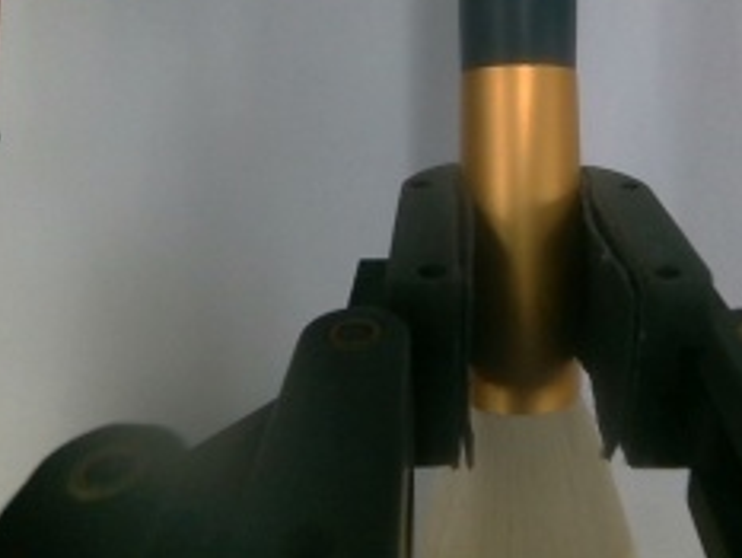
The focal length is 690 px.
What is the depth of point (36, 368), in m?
0.174
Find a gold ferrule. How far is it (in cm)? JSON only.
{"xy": [517, 231], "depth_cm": 8.9}
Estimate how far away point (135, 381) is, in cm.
17.1
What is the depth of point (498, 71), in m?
0.085
